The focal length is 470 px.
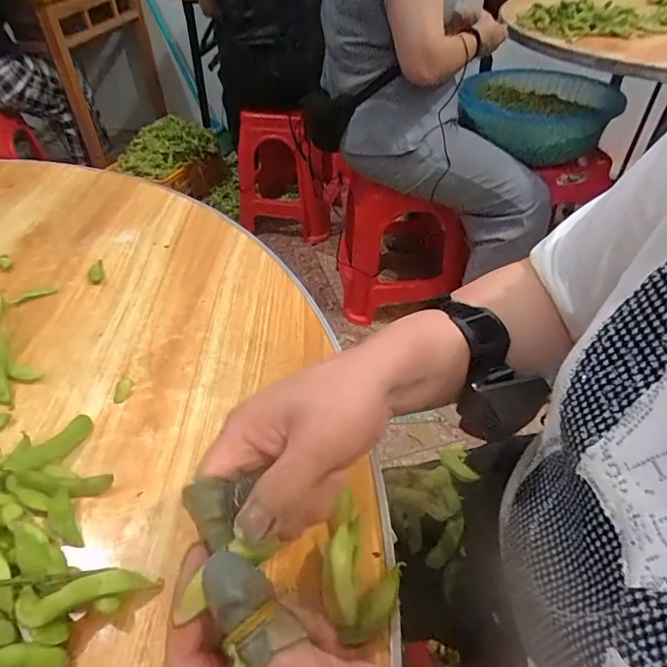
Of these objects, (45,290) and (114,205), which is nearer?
(45,290)

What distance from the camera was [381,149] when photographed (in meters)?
1.129

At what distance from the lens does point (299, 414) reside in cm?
22.5

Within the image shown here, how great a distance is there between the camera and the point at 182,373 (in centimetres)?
37.7

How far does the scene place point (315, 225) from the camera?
5.897ft

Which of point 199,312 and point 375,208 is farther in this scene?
point 375,208

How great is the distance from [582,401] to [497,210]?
97.0 cm

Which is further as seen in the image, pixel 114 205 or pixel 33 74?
pixel 33 74

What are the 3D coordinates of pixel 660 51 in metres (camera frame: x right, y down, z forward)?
(0.684, -0.590, 1.029)

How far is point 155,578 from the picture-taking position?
0.856 ft

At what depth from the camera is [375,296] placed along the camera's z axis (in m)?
1.405

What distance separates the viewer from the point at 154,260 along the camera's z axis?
490 millimetres

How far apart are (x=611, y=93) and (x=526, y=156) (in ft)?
0.915

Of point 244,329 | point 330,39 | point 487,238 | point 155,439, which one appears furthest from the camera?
point 487,238

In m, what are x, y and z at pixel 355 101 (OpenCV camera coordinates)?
(0.050, -0.531, 1.095)

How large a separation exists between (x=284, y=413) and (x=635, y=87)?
5.724 ft

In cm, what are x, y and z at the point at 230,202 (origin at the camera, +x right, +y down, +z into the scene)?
(-41.4, -52.5, 188.6)

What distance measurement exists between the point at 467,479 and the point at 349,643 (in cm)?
24.1

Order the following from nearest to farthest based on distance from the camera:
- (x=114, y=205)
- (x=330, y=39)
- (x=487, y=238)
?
(x=114, y=205)
(x=330, y=39)
(x=487, y=238)

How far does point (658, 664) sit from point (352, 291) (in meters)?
1.248

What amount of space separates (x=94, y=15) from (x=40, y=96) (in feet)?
1.365

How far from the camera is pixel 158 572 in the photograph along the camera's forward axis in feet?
0.864

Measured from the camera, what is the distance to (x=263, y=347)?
0.399m
